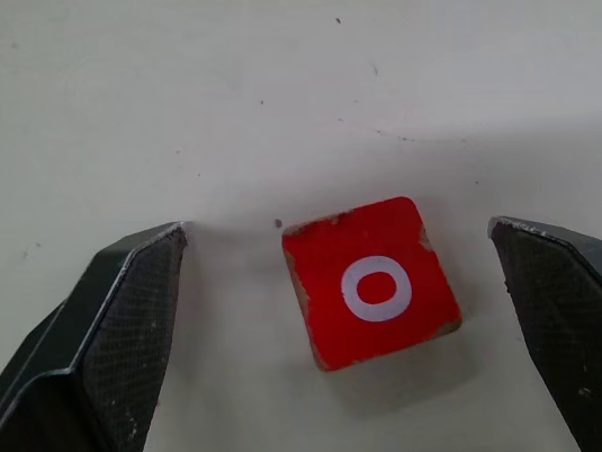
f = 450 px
Judging by eye, point x=353, y=123 is 11.9 cm from the camera.
Ranking point x=237, y=277 and point x=126, y=274 by depth, the farther comes out as point x=237, y=277.
Comparing how far point x=324, y=129 and point x=188, y=448 are from the camera, the farther is point x=324, y=129.
From the lens, point x=484, y=372 is about 9.8 cm away.
Judging by eye, point x=344, y=233 is 9.9 cm from the camera.
The actual distance between point x=353, y=123 and point x=344, y=233 is close to 3.6 cm.
